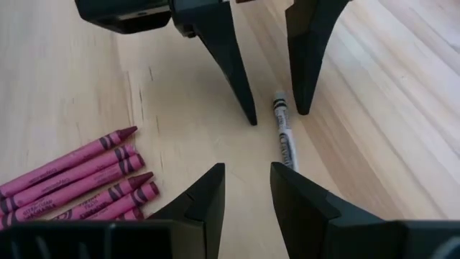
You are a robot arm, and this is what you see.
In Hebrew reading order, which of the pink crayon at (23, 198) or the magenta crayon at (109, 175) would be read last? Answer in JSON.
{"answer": "the pink crayon"}
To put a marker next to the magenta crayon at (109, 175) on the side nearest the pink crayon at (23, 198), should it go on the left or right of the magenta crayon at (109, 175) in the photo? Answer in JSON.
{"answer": "left"}
